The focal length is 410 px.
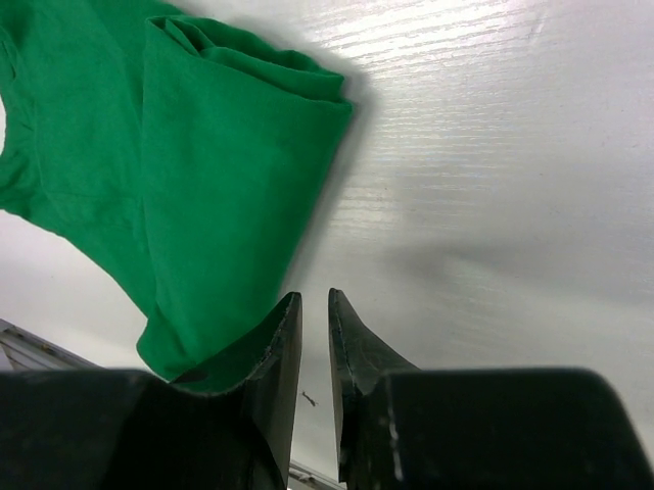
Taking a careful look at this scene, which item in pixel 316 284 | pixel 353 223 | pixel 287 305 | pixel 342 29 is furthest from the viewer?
pixel 316 284

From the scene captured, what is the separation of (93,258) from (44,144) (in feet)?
0.304

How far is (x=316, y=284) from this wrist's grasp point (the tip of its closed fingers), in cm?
6.7

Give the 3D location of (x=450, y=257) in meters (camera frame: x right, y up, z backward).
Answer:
(0.050, -0.004, -0.168)

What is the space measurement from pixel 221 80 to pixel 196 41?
0.023 m

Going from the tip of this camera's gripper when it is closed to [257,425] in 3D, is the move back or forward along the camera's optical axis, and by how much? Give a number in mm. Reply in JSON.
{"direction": "back", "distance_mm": 86}

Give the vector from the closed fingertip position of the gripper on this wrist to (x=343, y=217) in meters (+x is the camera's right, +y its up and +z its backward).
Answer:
(0.012, 0.033, -0.039)

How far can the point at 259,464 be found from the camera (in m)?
0.067

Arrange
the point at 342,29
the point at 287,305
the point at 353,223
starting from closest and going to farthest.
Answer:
the point at 287,305, the point at 342,29, the point at 353,223

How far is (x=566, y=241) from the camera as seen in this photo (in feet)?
0.464

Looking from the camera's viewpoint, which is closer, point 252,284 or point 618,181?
point 618,181

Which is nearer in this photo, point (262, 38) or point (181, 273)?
point (262, 38)

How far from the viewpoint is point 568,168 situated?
132mm

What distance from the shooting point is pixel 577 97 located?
12.3cm

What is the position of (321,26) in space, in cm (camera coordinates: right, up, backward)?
(-0.3, 8.7, -15.6)

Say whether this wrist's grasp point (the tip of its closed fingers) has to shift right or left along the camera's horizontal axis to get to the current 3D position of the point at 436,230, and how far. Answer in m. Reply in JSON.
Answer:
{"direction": "right", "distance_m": 0.050}

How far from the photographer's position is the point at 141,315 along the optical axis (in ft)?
1.108

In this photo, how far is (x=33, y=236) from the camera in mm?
396

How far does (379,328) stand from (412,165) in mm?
86

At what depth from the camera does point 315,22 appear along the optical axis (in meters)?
0.157

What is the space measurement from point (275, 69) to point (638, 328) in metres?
0.160

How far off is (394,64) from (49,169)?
0.258 m

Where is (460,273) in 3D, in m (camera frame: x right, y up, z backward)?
(0.055, -0.010, -0.168)

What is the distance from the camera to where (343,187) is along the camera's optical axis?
182 millimetres

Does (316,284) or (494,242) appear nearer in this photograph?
(494,242)

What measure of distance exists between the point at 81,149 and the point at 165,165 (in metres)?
0.118

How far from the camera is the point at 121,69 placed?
0.676 ft
